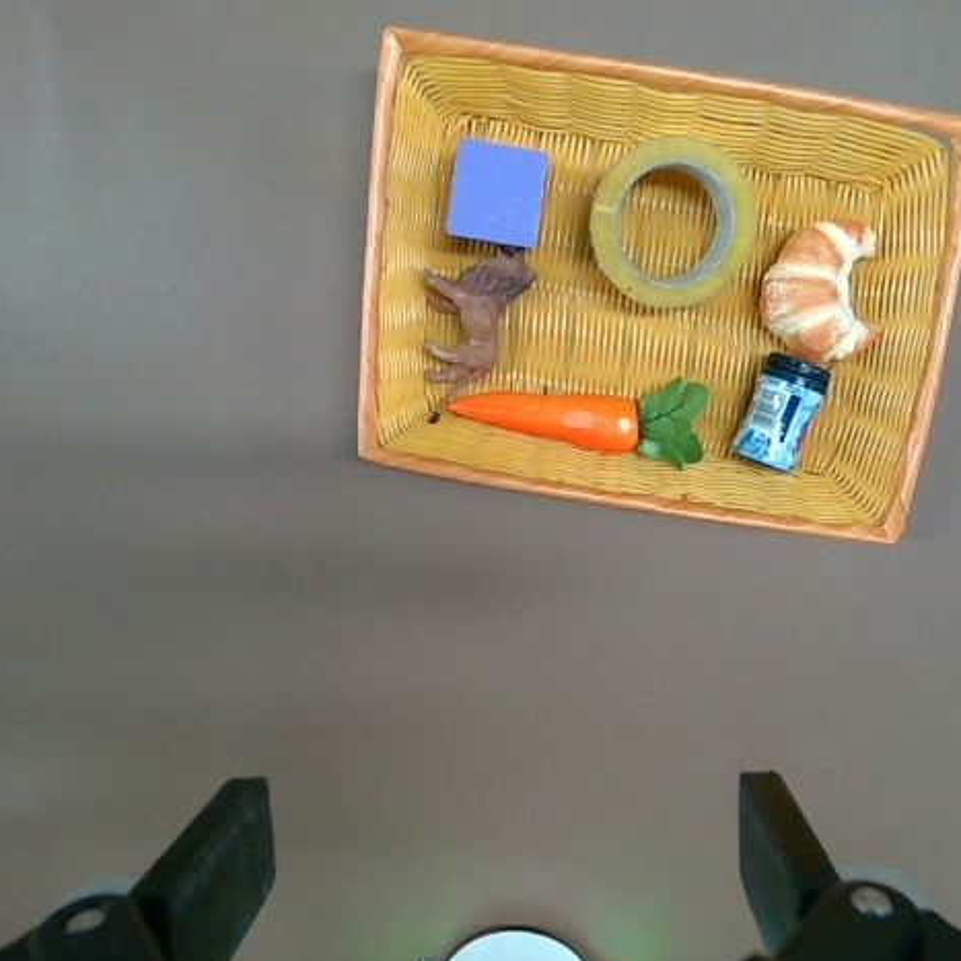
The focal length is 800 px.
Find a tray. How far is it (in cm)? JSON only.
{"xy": [394, 247], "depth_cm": 54.3}
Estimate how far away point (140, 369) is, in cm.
61.0
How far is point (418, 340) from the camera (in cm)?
58.3
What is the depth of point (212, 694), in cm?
65.8
